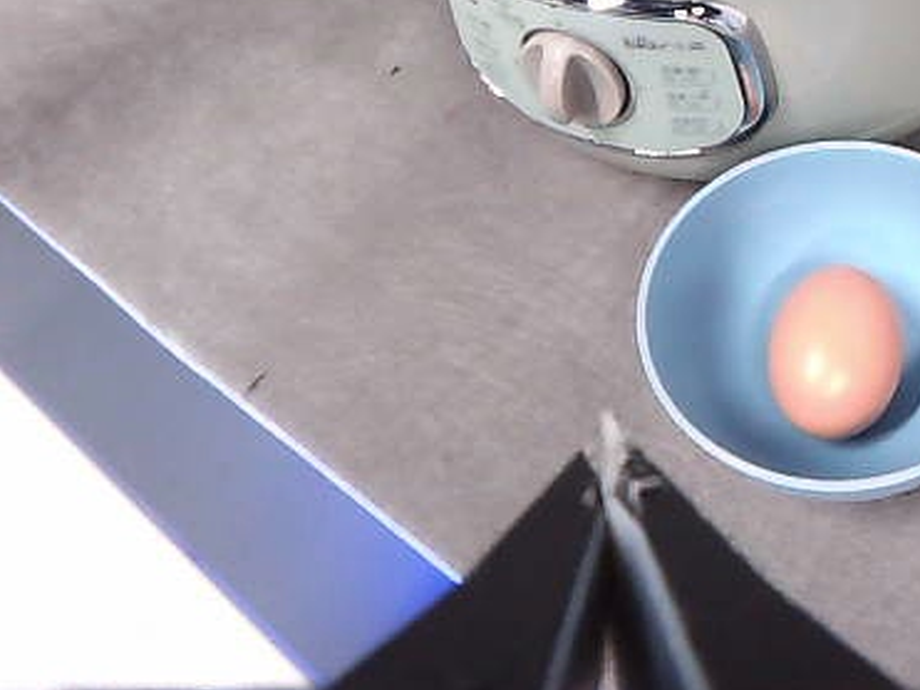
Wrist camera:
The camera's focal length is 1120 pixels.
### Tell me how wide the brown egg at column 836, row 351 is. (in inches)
1.7 in

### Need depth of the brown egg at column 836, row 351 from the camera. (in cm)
35.1 cm

